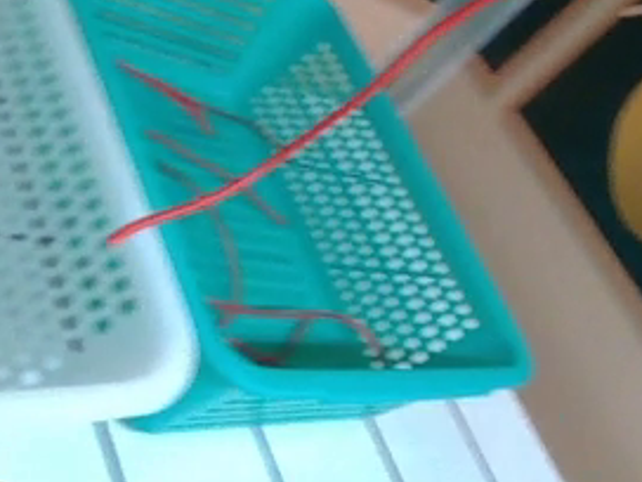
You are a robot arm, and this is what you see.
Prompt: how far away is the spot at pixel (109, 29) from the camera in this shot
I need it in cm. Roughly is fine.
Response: The camera sees the spot at pixel (109, 29) at a depth of 63cm.

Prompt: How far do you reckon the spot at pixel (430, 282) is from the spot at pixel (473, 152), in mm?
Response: A string stretched from the spot at pixel (430, 282) to the spot at pixel (473, 152) would measure 309mm.

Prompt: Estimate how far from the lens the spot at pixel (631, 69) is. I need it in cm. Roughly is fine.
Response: The depth of the spot at pixel (631, 69) is 79cm.

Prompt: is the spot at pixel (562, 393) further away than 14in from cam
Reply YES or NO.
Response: YES

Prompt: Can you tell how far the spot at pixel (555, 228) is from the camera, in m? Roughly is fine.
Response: The spot at pixel (555, 228) appears at a camera distance of 0.82m.

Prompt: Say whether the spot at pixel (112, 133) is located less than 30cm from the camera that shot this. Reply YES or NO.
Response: NO

